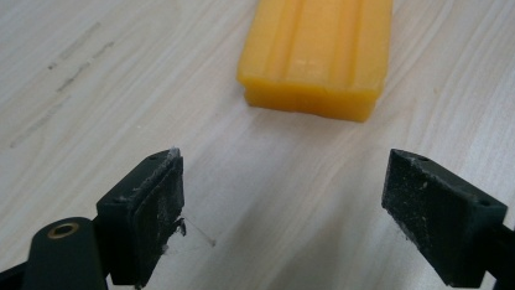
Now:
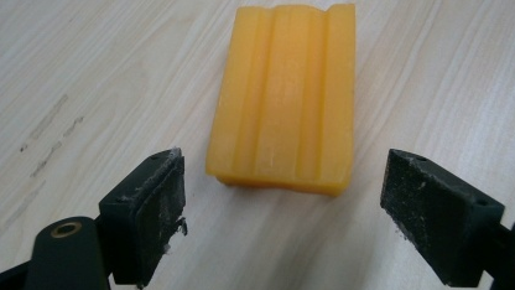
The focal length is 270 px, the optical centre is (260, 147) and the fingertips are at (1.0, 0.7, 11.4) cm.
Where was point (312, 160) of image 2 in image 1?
[346, 69]
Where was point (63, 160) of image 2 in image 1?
[90, 78]
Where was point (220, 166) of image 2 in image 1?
[253, 70]
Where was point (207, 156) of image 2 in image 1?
[239, 64]
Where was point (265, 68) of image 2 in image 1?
out of view
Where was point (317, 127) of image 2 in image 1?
[353, 41]
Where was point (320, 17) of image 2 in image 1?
out of view
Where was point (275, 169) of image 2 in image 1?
[308, 74]
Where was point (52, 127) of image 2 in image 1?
[82, 49]
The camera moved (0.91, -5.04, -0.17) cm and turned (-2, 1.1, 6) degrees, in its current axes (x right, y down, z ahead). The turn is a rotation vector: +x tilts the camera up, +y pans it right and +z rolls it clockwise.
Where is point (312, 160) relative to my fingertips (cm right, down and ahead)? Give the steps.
Match in image 1: (346, 69)
Lens distortion: small
With the camera's turn undone = (346, 69) rotated by (2, -1.1, -6) degrees = (332, 51)
Shift in y = 51 - 160 = -109 px
Pixels from centre = 51 - 147 = -96 px
Depth = (focal length × move down - pixels from centre × move ahead) / shift = (270 × (-5.04) - (-96) × (-0.17)) / (-109) = (-1360.8 - 16.32) / (-109) = -1377.12 / (-109) = 12.6 cm
Right of the camera = (x - centre x) × depth / focal length = (312 - 260) × 12.6 / 270 = 2.4 cm
Down from the camera = (y - centre y) × depth / focal length = (160 - 147) × 12.6 / 270 = 0.6 cm
From the fingertips = (right, down, depth) - fingertips = (2.4, 0.6, 12.6) - (1.0, 0.7, 11.4) = (1.4, -0.1, 1.2) cm
Is that point where the fingertips would close? maybe
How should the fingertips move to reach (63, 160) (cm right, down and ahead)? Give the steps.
Match in image 1: (90, 78)
Lens distortion: small
With the camera's turn undone = (90, 78) rotated by (2, -1.1, -6) degrees = (74, 86)
Shift in y = 86 - 160 = -74 px
Pixels from centre = 86 - 147 = -61 px
Depth = (focal length × move down - pixels from centre × move ahead) / shift = (270 × (-5.04) - (-61) × (-0.17)) / (-74) = (-1360.8 - 10.37) / (-74) = -1371.17 / (-74) = 18.5 cm
Right of the camera = (x - centre x) × depth / focal length = (63 - 260) × 18.5 / 270 = -13.5 cm
Down from the camera = (y - centre y) × depth / focal length = (160 - 147) × 18.5 / 270 = 0.9 cm
From the fingertips = (right, down, depth) - fingertips = (-13.5, 0.9, 18.5) - (1.0, 0.7, 11.4) = (-14.5, 0.2, 7.1) cm
Is that point where the fingertips would close? no
